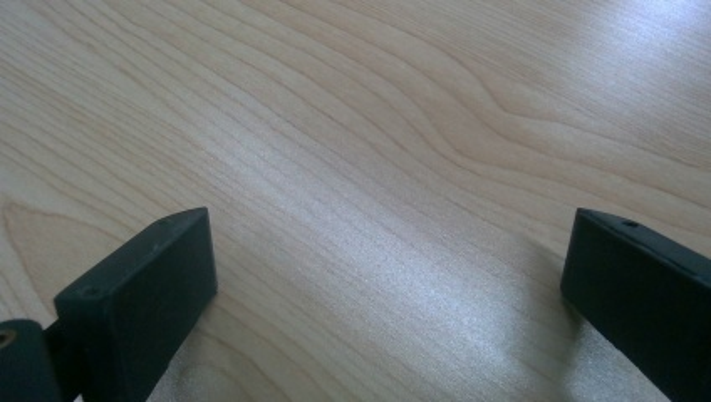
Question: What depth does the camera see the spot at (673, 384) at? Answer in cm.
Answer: about 6.2 centimeters

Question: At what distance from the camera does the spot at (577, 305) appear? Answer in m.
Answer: about 0.088 meters

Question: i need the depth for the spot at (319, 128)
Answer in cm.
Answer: about 12.2 centimeters

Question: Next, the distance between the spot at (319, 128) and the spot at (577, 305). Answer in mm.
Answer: about 89 millimeters

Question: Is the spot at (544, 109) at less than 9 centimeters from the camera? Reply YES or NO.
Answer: NO

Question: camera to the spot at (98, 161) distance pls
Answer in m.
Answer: about 0.116 meters

